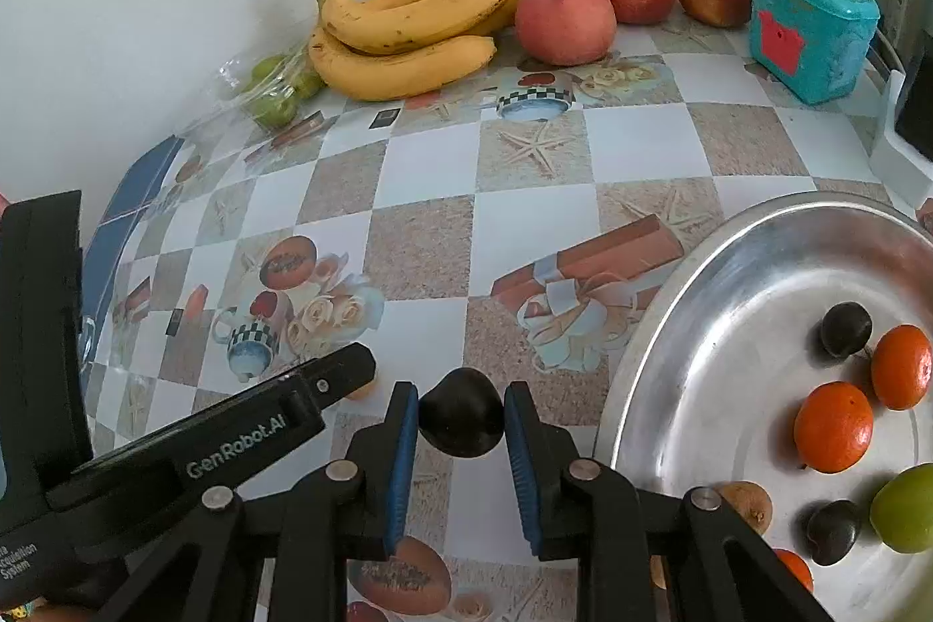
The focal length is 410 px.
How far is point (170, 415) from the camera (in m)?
0.24
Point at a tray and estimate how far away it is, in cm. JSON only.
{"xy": [677, 325], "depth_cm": 13.5}
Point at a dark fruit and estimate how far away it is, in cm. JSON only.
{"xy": [459, 421], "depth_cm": 11.8}
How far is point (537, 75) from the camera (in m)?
0.26
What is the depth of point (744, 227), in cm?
13.2
